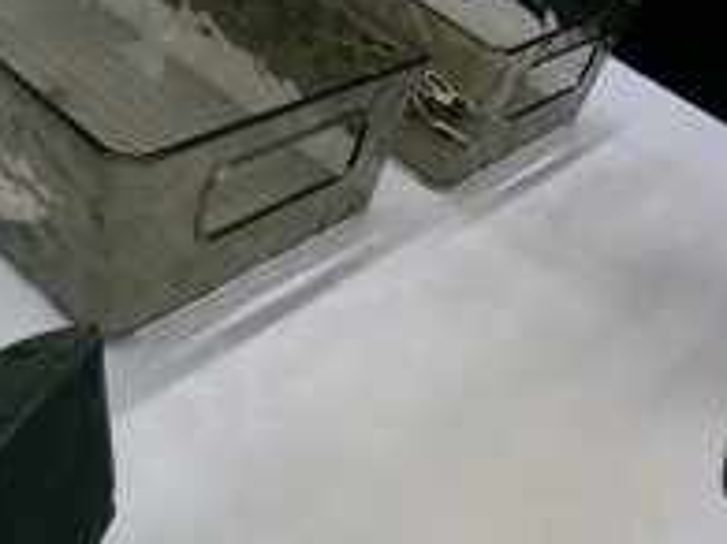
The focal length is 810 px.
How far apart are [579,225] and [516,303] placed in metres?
0.085

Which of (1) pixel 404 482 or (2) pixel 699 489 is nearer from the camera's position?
(1) pixel 404 482

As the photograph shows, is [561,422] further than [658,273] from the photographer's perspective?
No

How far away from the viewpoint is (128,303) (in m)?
0.256

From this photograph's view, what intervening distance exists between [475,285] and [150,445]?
16.0 centimetres

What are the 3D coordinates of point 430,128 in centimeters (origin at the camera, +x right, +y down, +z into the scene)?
(3.1, -6.6, 37.7)

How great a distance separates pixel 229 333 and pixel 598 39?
0.265 meters

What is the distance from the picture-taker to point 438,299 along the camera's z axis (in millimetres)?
329

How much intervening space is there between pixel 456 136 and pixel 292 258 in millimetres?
104

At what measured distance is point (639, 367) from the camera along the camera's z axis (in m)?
0.335

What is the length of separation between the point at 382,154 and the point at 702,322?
169 mm

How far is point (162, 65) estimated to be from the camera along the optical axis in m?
0.399

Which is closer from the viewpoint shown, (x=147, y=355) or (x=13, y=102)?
(x=13, y=102)

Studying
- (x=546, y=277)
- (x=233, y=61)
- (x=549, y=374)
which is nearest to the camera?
(x=549, y=374)

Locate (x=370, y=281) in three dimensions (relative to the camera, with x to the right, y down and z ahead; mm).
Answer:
(3, 4, 326)

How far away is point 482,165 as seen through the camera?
1.345ft

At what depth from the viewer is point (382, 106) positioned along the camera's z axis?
306 millimetres

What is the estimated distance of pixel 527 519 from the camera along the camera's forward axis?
259 millimetres

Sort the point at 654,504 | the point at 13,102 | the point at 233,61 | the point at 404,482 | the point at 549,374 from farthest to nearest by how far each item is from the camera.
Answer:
1. the point at 233,61
2. the point at 549,374
3. the point at 654,504
4. the point at 404,482
5. the point at 13,102

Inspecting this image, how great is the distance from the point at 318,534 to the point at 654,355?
180 millimetres

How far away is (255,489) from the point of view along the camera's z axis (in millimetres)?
239

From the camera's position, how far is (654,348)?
1.136ft

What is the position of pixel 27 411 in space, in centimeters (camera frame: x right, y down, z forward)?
(-3.2, 1.4, 7.7)
